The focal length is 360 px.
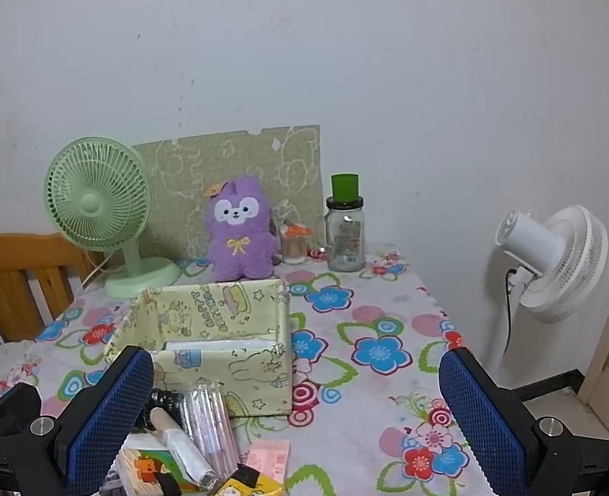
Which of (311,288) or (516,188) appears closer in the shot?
(311,288)

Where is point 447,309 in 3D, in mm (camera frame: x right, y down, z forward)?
(396, 170, 921)

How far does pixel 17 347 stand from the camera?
0.611 m

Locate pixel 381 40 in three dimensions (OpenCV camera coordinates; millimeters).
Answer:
(172, -457, 678)

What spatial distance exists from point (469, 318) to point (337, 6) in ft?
2.893

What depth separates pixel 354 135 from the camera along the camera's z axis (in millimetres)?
755

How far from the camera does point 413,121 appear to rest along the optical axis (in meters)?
0.748

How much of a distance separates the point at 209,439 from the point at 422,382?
0.841 feet

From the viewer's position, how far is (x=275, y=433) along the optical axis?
1.116 feet

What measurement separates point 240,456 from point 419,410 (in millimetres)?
200

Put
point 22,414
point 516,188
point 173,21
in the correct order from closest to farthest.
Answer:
point 22,414, point 173,21, point 516,188

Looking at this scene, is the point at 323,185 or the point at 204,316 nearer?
the point at 204,316

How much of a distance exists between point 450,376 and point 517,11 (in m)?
0.983

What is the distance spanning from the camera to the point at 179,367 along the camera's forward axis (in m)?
0.328

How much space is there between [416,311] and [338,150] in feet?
1.298

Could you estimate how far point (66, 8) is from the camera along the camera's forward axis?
22.74 inches

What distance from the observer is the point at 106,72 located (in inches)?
25.89

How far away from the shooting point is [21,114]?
659 mm

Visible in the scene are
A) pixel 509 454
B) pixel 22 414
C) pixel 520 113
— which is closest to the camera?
pixel 509 454

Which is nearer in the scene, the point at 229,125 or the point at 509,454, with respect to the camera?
the point at 509,454

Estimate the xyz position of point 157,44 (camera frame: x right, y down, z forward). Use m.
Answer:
(-0.323, -0.453, 0.649)

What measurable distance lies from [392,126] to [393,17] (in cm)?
25.8

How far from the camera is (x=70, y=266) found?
31.66 inches
